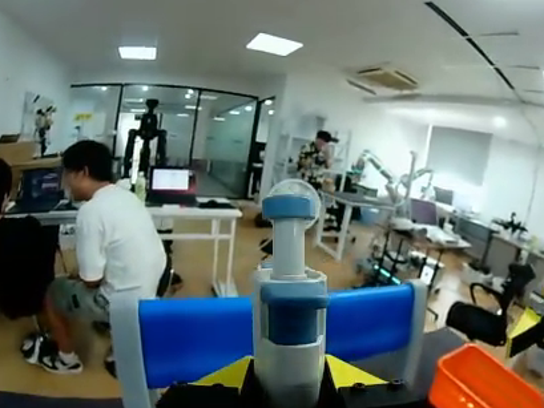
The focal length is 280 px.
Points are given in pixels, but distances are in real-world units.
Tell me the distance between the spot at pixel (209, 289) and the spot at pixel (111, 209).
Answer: approximately 147 centimeters
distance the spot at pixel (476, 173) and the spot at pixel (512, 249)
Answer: approximately 234 centimeters
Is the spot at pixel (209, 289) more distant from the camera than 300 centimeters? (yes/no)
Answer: no
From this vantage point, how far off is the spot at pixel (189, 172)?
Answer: approximately 196 centimeters
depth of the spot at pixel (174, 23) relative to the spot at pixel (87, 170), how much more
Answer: approximately 172 centimeters
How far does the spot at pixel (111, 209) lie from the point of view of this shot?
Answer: approximately 98 centimeters
